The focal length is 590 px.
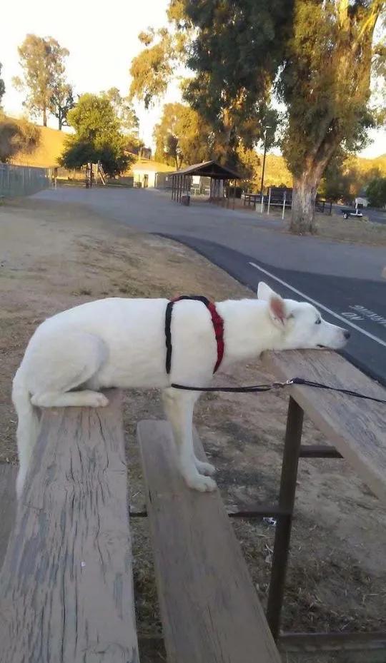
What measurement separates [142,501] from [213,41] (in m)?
24.6

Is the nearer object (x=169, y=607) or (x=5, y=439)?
(x=169, y=607)

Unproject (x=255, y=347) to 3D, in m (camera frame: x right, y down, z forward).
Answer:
(0.33, 0.08, 3.07)

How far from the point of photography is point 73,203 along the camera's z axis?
111ft

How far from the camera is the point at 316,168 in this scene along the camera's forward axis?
24391 mm

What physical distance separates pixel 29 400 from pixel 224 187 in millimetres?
52222

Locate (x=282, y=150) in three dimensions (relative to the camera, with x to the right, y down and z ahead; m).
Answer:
(3.75, -7.58, 24.52)

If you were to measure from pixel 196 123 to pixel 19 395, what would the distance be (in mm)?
58734

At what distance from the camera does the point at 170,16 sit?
126 feet

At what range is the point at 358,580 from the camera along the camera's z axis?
140 inches

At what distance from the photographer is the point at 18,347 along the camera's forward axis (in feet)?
21.4

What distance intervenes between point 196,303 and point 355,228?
32.7 metres

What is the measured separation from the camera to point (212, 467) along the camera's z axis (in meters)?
3.51

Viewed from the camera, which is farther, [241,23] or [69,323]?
[241,23]

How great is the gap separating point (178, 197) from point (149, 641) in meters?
47.8

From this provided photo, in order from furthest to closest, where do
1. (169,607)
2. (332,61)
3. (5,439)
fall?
(332,61) → (5,439) → (169,607)

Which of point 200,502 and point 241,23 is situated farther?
point 241,23

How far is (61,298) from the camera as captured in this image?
8.83 meters

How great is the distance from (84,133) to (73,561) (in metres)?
74.9

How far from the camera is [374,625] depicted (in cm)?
329

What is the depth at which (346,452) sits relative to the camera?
6.38 ft

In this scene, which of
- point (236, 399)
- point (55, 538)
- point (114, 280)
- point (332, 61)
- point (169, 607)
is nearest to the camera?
point (55, 538)

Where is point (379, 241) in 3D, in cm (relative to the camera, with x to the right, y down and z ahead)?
(857, -413, 2692)
